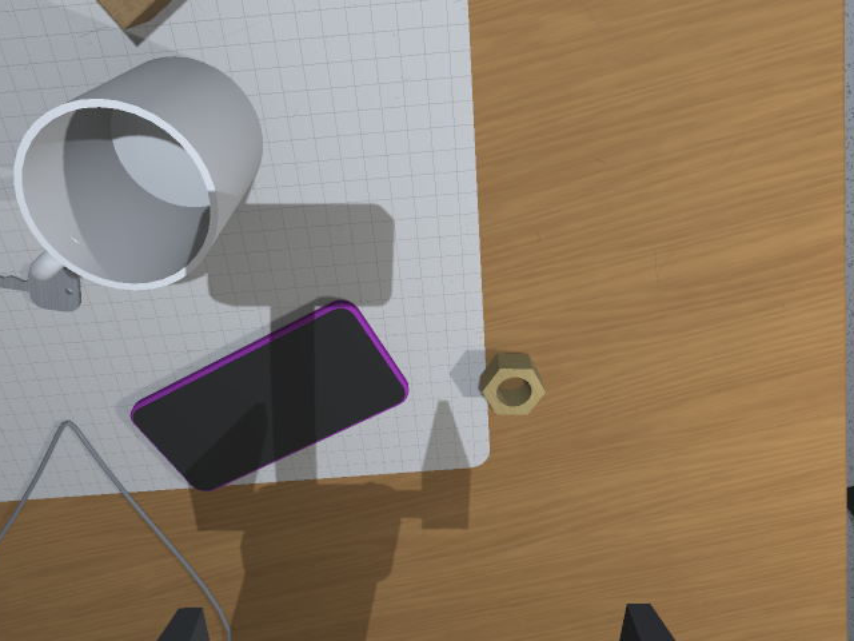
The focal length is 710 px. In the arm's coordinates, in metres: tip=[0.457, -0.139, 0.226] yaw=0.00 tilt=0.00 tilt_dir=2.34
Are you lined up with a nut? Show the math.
Nut: at (511, 397)
Spot straight below the gripper: (414, 166)
Gap right in the image ≈ 0.058 m
Gap up in the image ≈ -0.139 m
Image right, in the arm's axes = (cos(yaw), sin(yaw)) = (cos(0.00), sin(0.00)) = (1.000, 0.000)
Image up, in the arm's axes = (-sin(yaw), cos(yaw)) = (0.000, 1.000)
Move = gap right * image right + gap up * image up = 0.058 * (1.000, 0.000) + (-0.139) * (0.000, 1.000) = (0.058, -0.139) m
Target = tip + move = (0.457, -0.139) + (0.058, -0.139) = (0.515, -0.278) m
Distance to move = sqrt(0.058^2 + (-0.139)^2) = 0.151 m
Lined up (within 0.02 m)? 0.151 >= 0.02, so no
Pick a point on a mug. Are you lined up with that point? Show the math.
Mug: at (138, 175)
Spot straight below the gripper: (414, 166)
Gap right in the image ≈ -0.141 m
Gap up in the image ≈ -0.004 m
Image right, in the arm's axes = (cos(yaw), sin(yaw)) = (cos(0.00), sin(0.00)) = (1.000, 0.000)
Image up, in the arm's axes = (-sin(yaw), cos(yaw)) = (0.000, 1.000)
Move = gap right * image right + gap up * image up = -0.141 * (1.000, 0.000) + (-0.004) * (0.000, 1.000) = (-0.141, -0.004) m
Target = tip + move = (0.457, -0.139) + (-0.141, -0.004) = (0.316, -0.143) m
Distance to move = sqrt((-0.141)^2 + (-0.004)^2) = 0.141 m
Lined up (within 0.02 m)? 0.141 >= 0.02, so no
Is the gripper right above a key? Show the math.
Key: at (39, 293)
Spot straight below the gripper: (414, 166)
Gap right in the image ≈ -0.209 m
Gap up in the image ≈ -0.071 m
Image right, in the arm's axes = (cos(yaw), sin(yaw)) = (cos(0.00), sin(0.00)) = (1.000, 0.000)
Image up, in the arm's axes = (-sin(yaw), cos(yaw)) = (0.000, 1.000)
Move = gap right * image right + gap up * image up = -0.209 * (1.000, 0.000) + (-0.071) * (0.000, 1.000) = (-0.209, -0.071) m
Target = tip + move = (0.457, -0.139) + (-0.209, -0.071) = (0.248, -0.210) m
Distance to move = sqrt((-0.209)^2 + (-0.071)^2) = 0.221 m
Lined up (within 0.02 m)? 0.221 >= 0.02, so no
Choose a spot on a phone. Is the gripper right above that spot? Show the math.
Phone: at (272, 397)
Spot straight below the gripper: (414, 166)
Gap right in the image ≈ -0.085 m
Gap up in the image ≈ -0.138 m
Image right, in the arm's axes = (cos(yaw), sin(yaw)) = (cos(0.00), sin(0.00)) = (1.000, 0.000)
Image up, in the arm's axes = (-sin(yaw), cos(yaw)) = (0.000, 1.000)
Move = gap right * image right + gap up * image up = -0.085 * (1.000, 0.000) + (-0.138) * (0.000, 1.000) = (-0.085, -0.138) m
Target = tip + move = (0.457, -0.139) + (-0.085, -0.138) = (0.372, -0.277) m
Distance to move = sqrt((-0.085)^2 + (-0.138)^2) = 0.162 m
Lined up (within 0.02 m)? 0.162 >= 0.02, so no
